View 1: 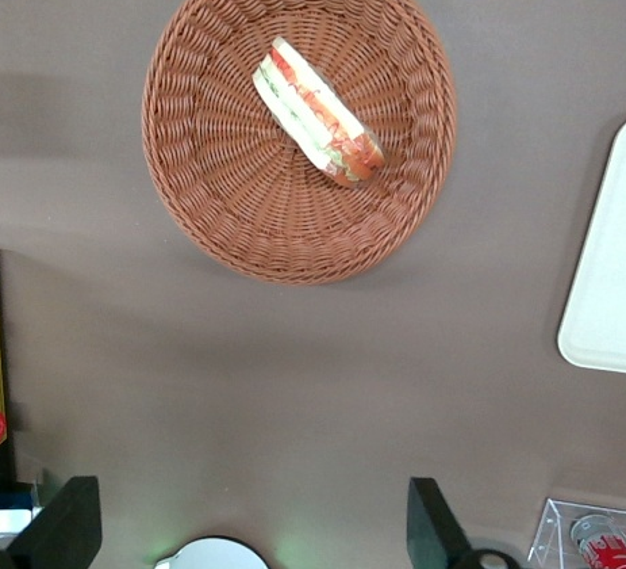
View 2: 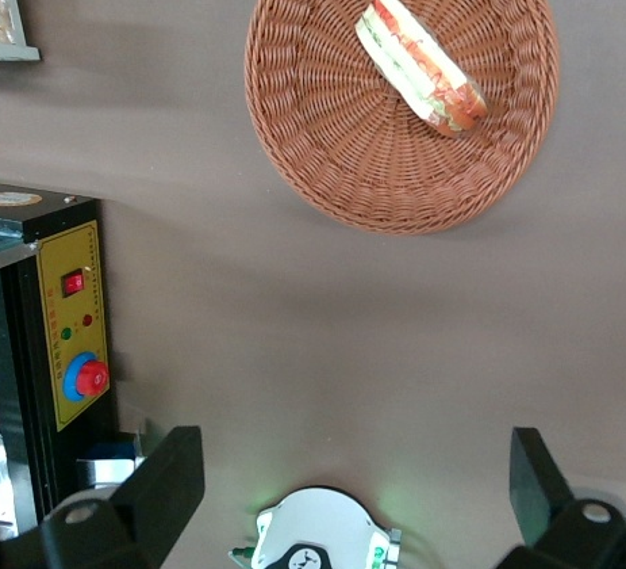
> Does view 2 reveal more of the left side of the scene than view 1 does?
yes
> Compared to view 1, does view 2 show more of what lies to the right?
no
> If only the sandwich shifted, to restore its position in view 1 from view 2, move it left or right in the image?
left
